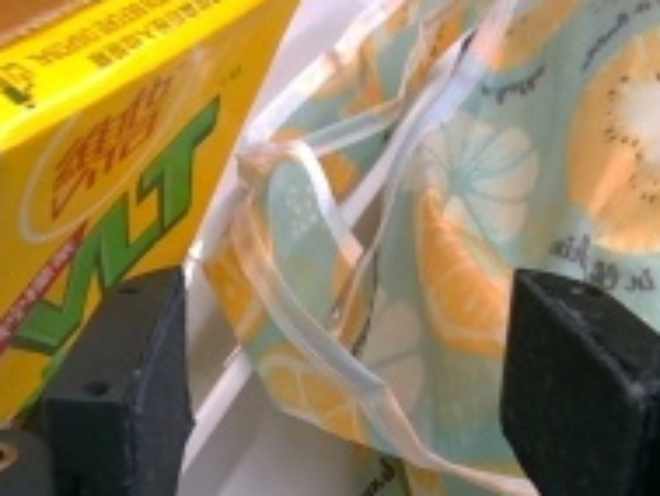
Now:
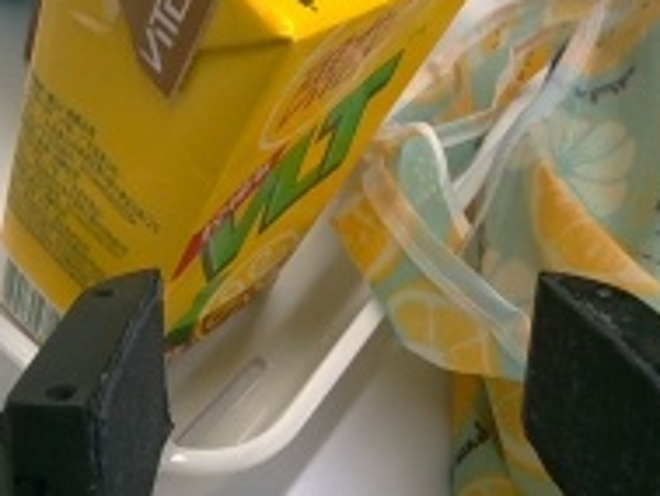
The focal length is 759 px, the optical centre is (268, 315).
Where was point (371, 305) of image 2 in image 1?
[236, 368]
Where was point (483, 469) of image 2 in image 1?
out of view
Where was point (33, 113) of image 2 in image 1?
out of view
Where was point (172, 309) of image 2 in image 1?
[5, 398]
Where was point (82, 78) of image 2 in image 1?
out of view
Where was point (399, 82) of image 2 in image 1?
[231, 122]
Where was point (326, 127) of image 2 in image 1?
[144, 187]
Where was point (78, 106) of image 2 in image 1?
out of view
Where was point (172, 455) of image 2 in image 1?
out of view
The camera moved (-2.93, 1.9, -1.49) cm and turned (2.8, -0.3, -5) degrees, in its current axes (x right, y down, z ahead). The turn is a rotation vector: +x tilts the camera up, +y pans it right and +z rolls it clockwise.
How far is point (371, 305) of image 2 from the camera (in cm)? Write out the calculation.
Match in image 1: (236, 368)
Lens distortion: small
Without the rotation = (236, 368) rotated by (-2.8, 0.3, 5) degrees = (234, 403)
Shift in x = 234 - 371 = -137 px
Pixels from centre = 234 - 268 = -34 px
Depth = (focal length × move right - pixels from centre × move ahead) / shift = (759 × (-2.93) - (-34) × (-1.49)) / (-137) = (-2223.87 - 50.66) / (-137) = -2274.53 / (-137) = 16.6 cm
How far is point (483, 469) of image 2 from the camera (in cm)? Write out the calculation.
Match in image 1: out of view, so can't triangulate
Depth ≈ 19.1 cm
